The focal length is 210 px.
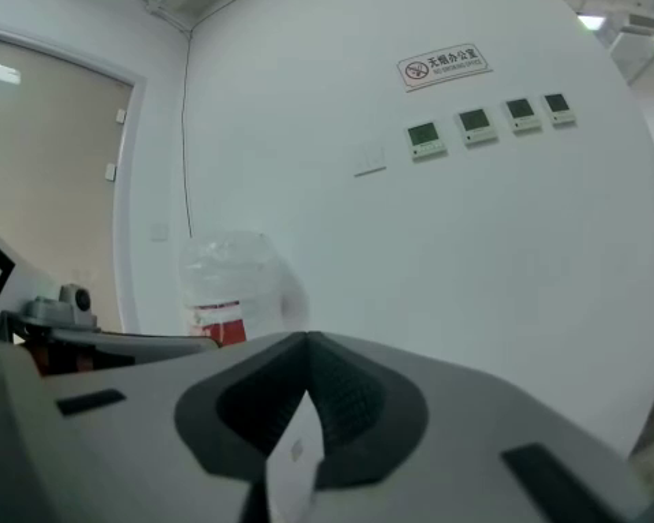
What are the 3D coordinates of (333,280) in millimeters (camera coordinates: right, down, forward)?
(19, 52, 565)

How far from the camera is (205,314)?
429 mm

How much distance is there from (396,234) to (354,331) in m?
0.276

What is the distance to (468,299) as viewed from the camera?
440 mm

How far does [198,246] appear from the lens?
44.7 cm

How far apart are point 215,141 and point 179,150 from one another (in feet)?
1.119

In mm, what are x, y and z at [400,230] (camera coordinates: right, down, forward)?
(181, -73, 488)

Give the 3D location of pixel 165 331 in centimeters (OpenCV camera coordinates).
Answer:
(-79.4, 38.2, 84.6)

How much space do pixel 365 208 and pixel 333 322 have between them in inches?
12.70

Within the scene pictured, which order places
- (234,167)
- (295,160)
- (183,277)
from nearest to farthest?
(183,277) < (295,160) < (234,167)

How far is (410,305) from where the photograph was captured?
0.494m

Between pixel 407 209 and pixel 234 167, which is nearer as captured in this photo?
pixel 407 209

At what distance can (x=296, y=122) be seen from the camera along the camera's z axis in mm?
571

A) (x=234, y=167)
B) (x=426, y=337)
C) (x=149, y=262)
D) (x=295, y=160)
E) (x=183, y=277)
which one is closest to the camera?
(x=183, y=277)

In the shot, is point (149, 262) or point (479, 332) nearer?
point (479, 332)

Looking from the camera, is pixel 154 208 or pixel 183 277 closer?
pixel 183 277

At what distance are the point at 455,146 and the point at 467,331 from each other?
1.434ft

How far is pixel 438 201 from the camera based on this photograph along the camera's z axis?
17.60 inches

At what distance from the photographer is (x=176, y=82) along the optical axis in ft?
2.833

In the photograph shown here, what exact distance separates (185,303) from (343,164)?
55.3cm

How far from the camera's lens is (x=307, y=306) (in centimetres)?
60.1

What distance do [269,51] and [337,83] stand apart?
0.465 meters

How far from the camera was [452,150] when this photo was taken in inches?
16.47
